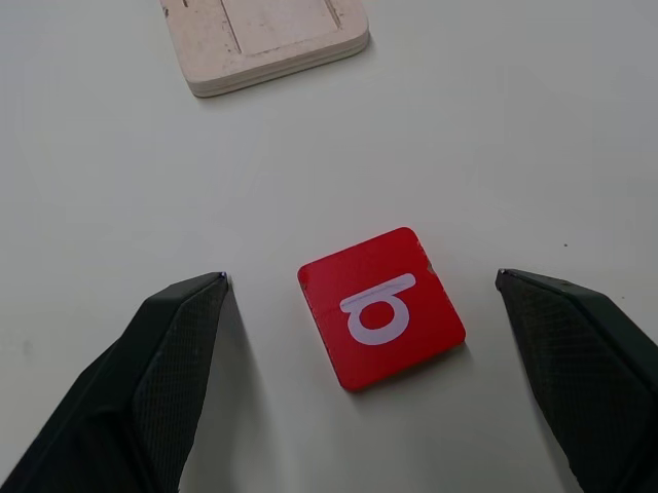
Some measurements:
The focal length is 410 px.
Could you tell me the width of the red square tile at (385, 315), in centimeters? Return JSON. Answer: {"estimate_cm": 3.0}
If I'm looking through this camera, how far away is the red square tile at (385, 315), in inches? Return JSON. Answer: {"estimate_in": 3.7}
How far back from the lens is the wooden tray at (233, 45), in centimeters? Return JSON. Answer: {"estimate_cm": 12.4}
